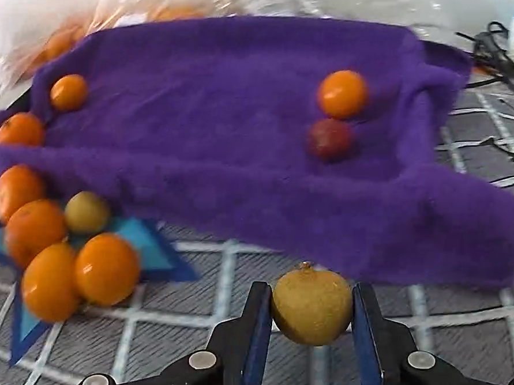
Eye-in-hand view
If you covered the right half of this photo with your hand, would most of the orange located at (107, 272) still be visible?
Yes.

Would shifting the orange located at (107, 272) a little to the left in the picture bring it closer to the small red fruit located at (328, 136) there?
No.

